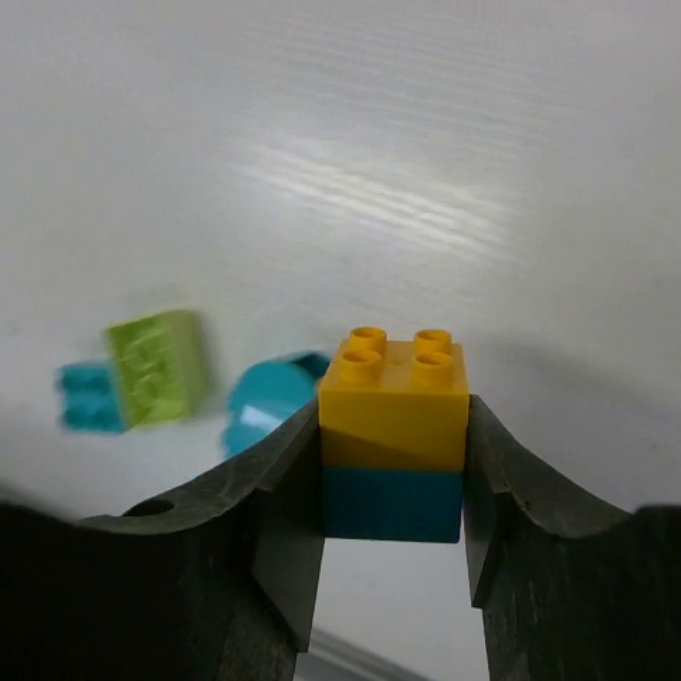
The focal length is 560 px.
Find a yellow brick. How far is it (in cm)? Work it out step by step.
Position in the image: (392, 396)
Endpoints: (319, 396), (468, 401)
Apparent size = sqrt((468 - 319)^2 + (401 - 396)^2) = 149 px
True size ≈ 3.1 cm
Depth = focal length * true size / apparent size = 560 * 3.1 / 149 = 11.7 cm
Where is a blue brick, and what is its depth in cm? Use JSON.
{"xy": [369, 504], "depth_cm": 12.3}
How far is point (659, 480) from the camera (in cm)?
21.3
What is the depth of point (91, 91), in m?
0.250
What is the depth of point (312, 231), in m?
0.233
